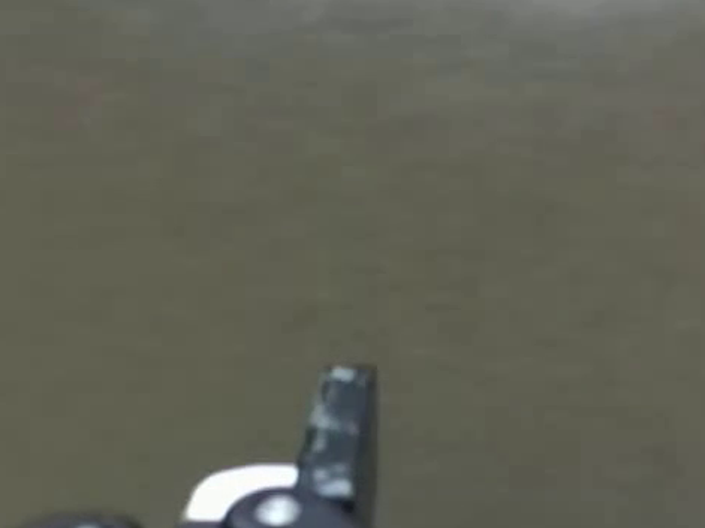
How much distance separates the camera from pixel (84,364)?
431 millimeters
From the blurred back cushion @ (526,145), how far is pixel (577,340)?
73 millimeters
Pixel (289,174): less than 600 millimeters from camera?
Yes
Depth estimate for the blurred back cushion @ (526,145), please.
336 millimeters
